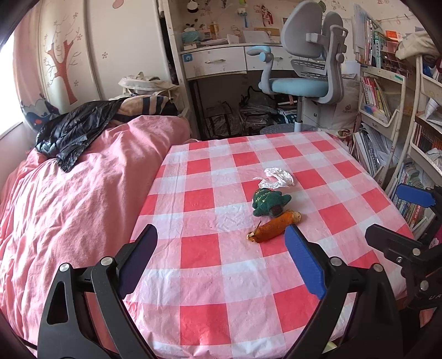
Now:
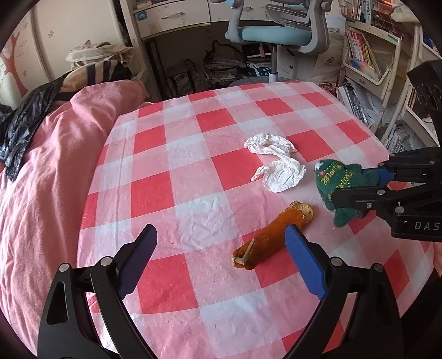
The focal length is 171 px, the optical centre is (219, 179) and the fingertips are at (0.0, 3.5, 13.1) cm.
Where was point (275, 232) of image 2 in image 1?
[274, 223]
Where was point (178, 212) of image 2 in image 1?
[216, 211]
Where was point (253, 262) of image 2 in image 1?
[259, 238]
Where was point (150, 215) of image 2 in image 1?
[197, 211]
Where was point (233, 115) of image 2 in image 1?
[258, 157]
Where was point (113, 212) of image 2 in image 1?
[170, 207]
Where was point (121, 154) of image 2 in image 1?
[177, 173]
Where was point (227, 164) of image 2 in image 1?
[251, 187]
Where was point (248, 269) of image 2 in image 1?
[256, 243]
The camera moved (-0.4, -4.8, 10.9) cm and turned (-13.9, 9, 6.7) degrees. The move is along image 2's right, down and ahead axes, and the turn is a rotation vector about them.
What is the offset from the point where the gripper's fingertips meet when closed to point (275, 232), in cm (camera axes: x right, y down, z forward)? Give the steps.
Match in image 1: (274, 223)
Lens distortion: small
With the camera's turn undone = (274, 223) rotated by (13.9, -9, -6.7) degrees = (246, 175)
Shift in y = 175 - 232 = -57 px
Pixels from centre = 175 - 179 = -4 px
Depth = (focal length * move down - pixels from centre * move ahead) / shift = (171 * (-4.8) - (-4) * 10.9) / (-57) = (-820.8 - (-43.6)) / (-57) = -777.2 / (-57) = 13.6 cm
Right of the camera ~ 4.7 cm
Down from the camera ~ 4.6 cm
Offset = (right, down, depth) - fingertips = (4.7, 4.6, 13.6) - (0.0, 3.5, 13.1) = (4.7, 1.1, 0.5) cm
Between the fingers? maybe
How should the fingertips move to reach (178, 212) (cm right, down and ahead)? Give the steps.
Match in image 1: (216, 211)
Lens distortion: small
With the camera's turn undone = (216, 211) rotated by (13.9, -9, -6.7) degrees = (190, 171)
Shift in y = 171 - 212 = -41 px
Pixels from centre = 171 - 179 = -8 px
Depth = (focal length * move down - pixels from centre * move ahead) / shift = (171 * (-4.8) - (-8) * 10.9) / (-41) = (-820.8 - (-87.2)) / (-41) = -733.6 / (-41) = 17.9 cm
Right of the camera ~ -4.5 cm
Down from the camera ~ 3.6 cm
Offset = (right, down, depth) - fingertips = (-4.5, 3.6, 17.9) - (0.0, 3.5, 13.1) = (-4.5, 0.1, 4.8) cm
Between the fingers? no
